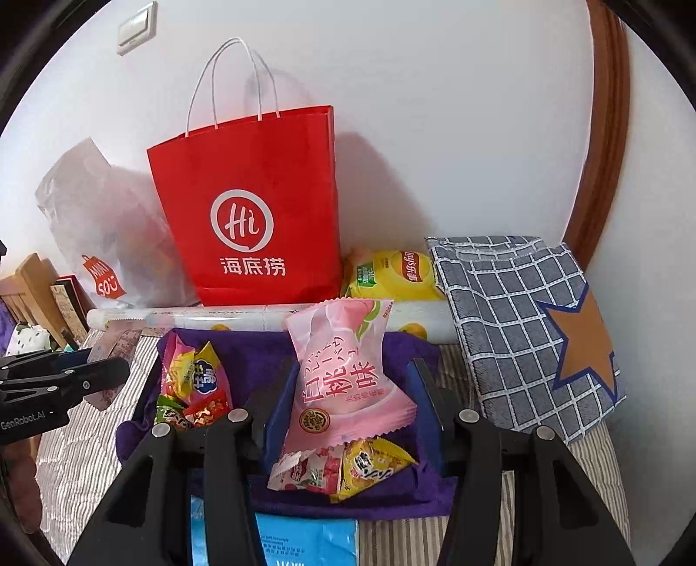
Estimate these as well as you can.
Question: Hey, which is nearer the camera, the bright pink peach snack packet at (348,379) or the tray at (257,353)?
Answer: bright pink peach snack packet

Question: Hey, which is nearer the camera, the checked star bag at (522,322) or the yellow chips bag at (392,274)?
Answer: checked star bag

Question: The yellow-red pack at (196,383) and the spot at (506,251): which one is nearer to the camera?
Answer: yellow-red pack at (196,383)

Question: Please report the distance between the lens and the spot at (403,476). [cm] Roughly is fine. Leave out the unit.
Answer: 21

